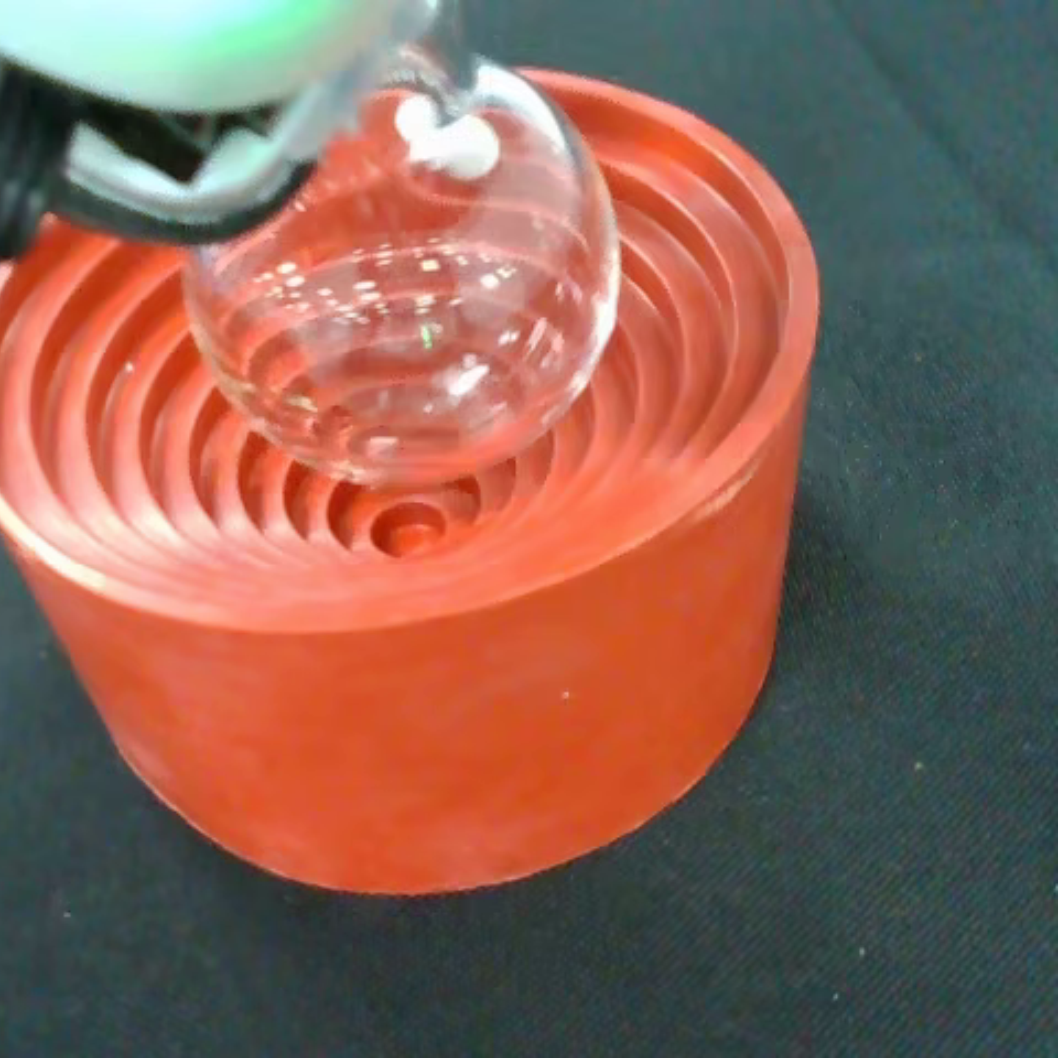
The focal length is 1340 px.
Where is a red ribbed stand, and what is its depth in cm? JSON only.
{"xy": [397, 640], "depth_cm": 12.0}
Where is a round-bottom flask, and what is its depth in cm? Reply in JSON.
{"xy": [408, 298], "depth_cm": 14.0}
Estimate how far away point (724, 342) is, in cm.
14.7
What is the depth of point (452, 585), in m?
0.121
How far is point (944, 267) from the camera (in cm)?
21.4
